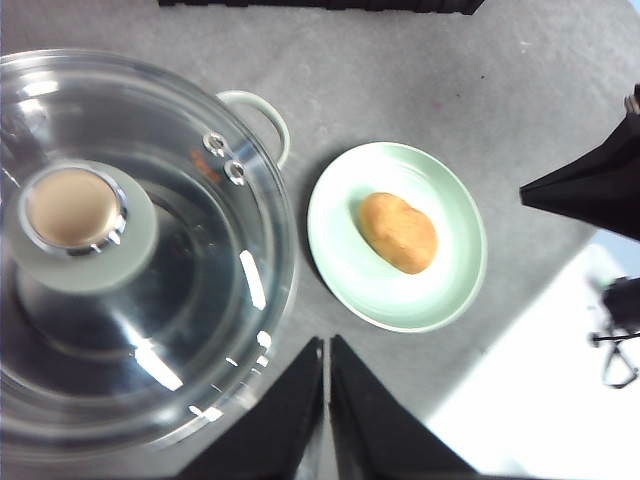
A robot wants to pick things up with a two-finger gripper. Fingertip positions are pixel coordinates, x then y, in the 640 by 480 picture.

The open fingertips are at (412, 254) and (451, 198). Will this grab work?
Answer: No

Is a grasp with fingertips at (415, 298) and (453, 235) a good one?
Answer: No

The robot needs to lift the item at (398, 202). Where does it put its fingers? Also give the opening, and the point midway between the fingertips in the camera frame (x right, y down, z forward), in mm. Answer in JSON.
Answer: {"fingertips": [[366, 262], [380, 187]], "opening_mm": 87, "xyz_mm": [43, -16, 477]}

